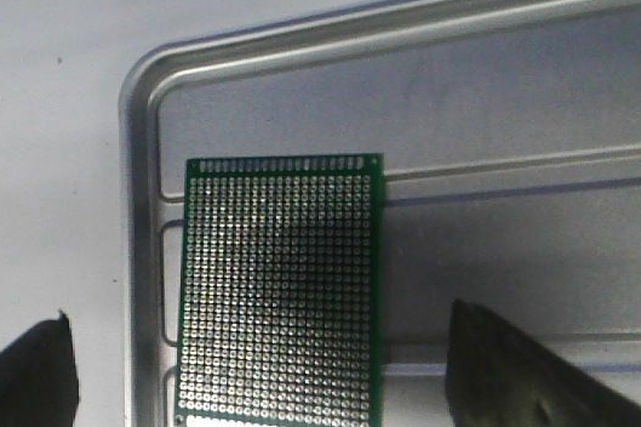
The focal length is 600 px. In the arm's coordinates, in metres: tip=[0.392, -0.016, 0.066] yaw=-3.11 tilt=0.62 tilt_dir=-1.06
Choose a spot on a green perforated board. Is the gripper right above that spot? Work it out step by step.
Green perforated board: at (281, 301)
Going straight down, the gripper lands at: (325, 339)
Offset right in the image ≈ -0.013 m
Offset up in the image ≈ 0.011 m
Image right, in the arm's axes = (cos(yaw), sin(yaw)) = (cos(-3.11), sin(-3.11)) = (-1.000, -0.032)
Image up, in the arm's axes = (-sin(yaw), cos(yaw)) = (0.032, -1.000)
Move = offset right × image right + offset up × image up = -0.013 × (-1.000, -0.032) + 0.011 × (0.032, -1.000) = (0.013, -0.011) m
Goal = tip + move = (0.392, -0.016) + (0.013, -0.011) = (0.405, -0.027) m
Distance to move = √(0.013² + (-0.011)²) = 0.017 m
Lined up (within 0.02 m)? 0.017 < 0.02, so yes
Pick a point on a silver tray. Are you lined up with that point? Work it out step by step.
Silver tray: at (138, 280)
Going straight down, the gripper lands at: (325, 339)
Offset right in the image ≈ -0.058 m
Offset up in the image ≈ 0.019 m
Image right, in the arm's axes = (cos(yaw), sin(yaw)) = (cos(-3.11), sin(-3.11)) = (-1.000, -0.032)
Image up, in the arm's axes = (-sin(yaw), cos(yaw)) = (0.032, -1.000)
Move = offset right × image right + offset up × image up = -0.058 × (-1.000, -0.032) + 0.019 × (0.032, -1.000) = (0.059, -0.017) m
Goal = tip + move = (0.392, -0.016) + (0.059, -0.017) = (0.451, -0.033) m
Distance to move = √(0.059² + (-0.017)²) = 0.061 m
Lined up (within 0.02 m)? 0.061 ≥ 0.02, so no
